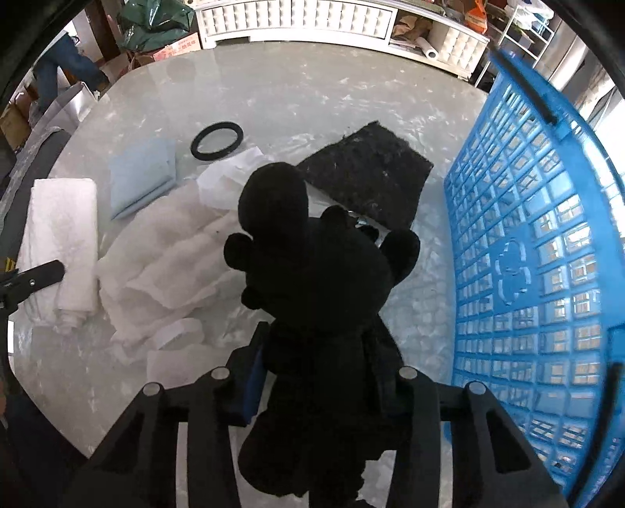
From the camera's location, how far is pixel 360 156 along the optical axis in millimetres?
158

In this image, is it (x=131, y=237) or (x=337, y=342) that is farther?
(x=131, y=237)

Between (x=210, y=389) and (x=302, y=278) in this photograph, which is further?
(x=302, y=278)

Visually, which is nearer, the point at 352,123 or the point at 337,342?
the point at 337,342

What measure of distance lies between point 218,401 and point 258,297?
0.047 m

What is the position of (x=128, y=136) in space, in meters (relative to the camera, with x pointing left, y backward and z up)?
(0.209, -0.176, 0.145)

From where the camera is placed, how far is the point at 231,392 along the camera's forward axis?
0.225ft

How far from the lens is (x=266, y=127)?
17.5 cm

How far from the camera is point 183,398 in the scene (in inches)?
2.47

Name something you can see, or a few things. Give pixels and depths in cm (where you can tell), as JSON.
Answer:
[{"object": "blue plastic lattice basket", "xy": [527, 254]}, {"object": "black rubber ring", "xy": [217, 140]}, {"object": "folded pale-blue cloth", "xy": [143, 176], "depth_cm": 15.7}]

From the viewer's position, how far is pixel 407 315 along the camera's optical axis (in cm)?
13.3

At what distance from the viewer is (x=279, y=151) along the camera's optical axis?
167 mm

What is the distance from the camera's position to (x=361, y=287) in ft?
0.292

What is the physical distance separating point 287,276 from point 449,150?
199 mm

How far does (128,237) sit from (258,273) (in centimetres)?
12.1

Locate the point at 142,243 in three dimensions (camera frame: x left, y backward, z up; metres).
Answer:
(0.119, -0.134, 0.016)

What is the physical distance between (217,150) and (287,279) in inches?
5.58

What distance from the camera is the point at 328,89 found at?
0.198 m
